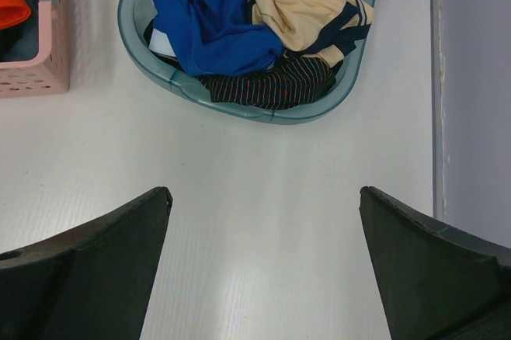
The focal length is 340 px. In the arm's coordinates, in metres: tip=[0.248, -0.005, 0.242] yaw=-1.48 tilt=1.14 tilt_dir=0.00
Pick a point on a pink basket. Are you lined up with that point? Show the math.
Pink basket: pixel (36, 76)
Where the gripper would land if lowered vertically: (227, 220)
Gap right in the image ≈ -0.189 m
Gap up in the image ≈ 0.131 m
Image right, in the arm's axes = (cos(yaw), sin(yaw)) = (cos(-1.48), sin(-1.48)) = (0.091, -0.996)
Image up, in the arm's axes = (-sin(yaw), cos(yaw)) = (0.996, 0.091)
Move = gap right * image right + gap up * image up = -0.189 * (0.091, -0.996) + 0.131 * (0.996, 0.091) = (0.113, 0.200) m
Goal = tip + move = (0.248, -0.005) + (0.113, 0.200) = (0.361, 0.195) m
Distance to move = sqrt(0.113^2 + 0.200^2) = 0.230 m
Lined up (within 0.02 m)? 0.230 >= 0.02, so no
